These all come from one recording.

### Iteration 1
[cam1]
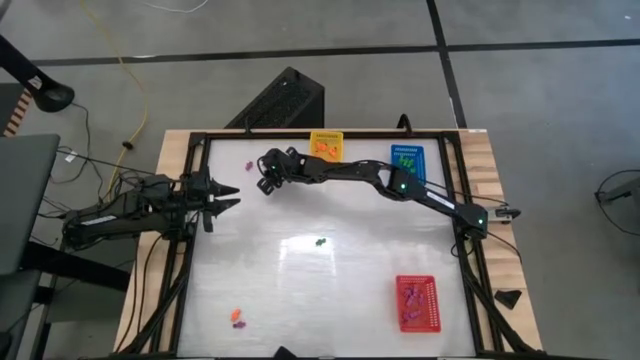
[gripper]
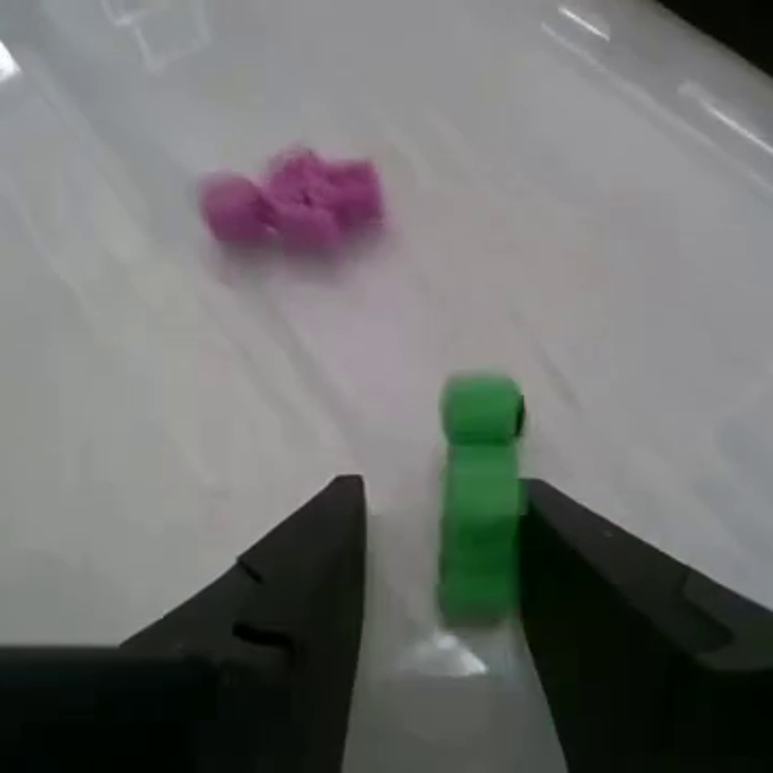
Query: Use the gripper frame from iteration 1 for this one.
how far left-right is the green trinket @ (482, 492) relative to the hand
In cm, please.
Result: 0.7 cm right.

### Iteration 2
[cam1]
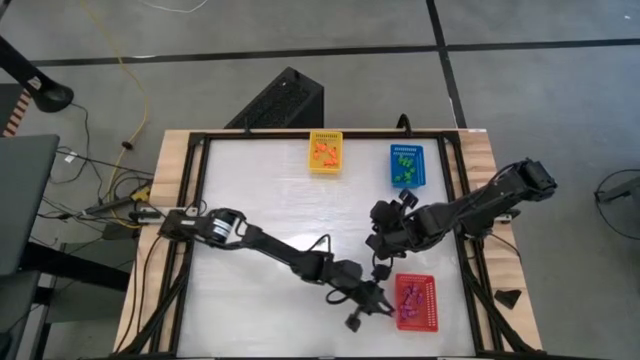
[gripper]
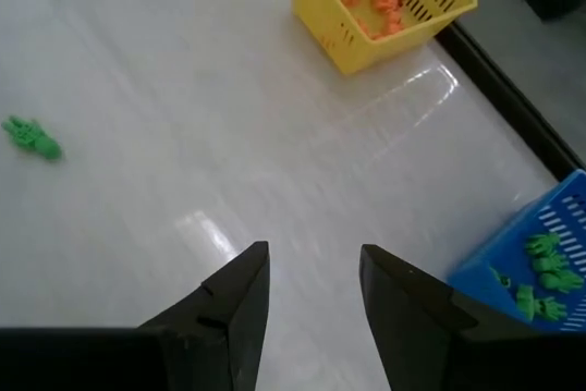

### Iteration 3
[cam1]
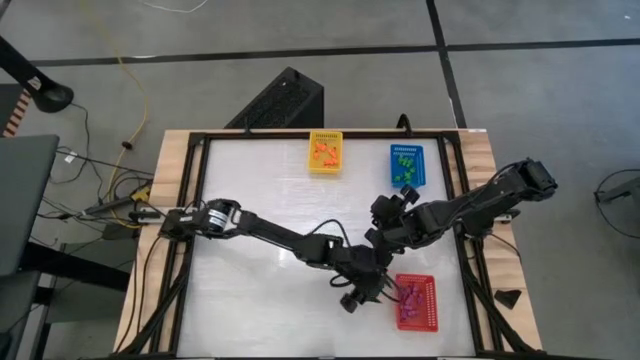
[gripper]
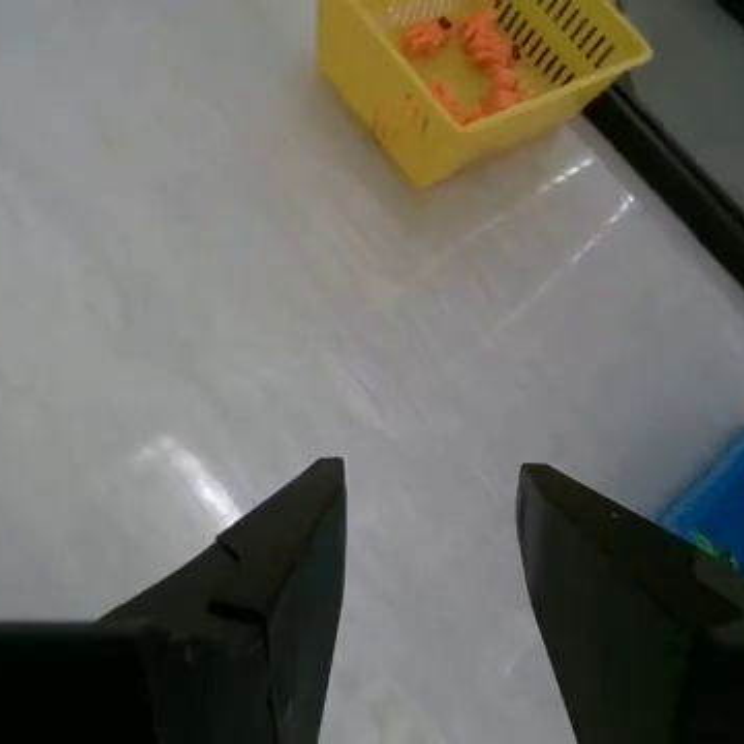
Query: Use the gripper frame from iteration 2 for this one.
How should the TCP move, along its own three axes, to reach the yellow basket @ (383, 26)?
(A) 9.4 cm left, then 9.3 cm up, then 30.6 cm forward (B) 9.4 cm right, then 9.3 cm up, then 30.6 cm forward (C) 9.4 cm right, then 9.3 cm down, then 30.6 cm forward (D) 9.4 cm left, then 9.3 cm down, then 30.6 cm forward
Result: B
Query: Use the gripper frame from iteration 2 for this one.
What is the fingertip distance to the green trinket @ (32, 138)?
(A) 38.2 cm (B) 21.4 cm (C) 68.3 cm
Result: B
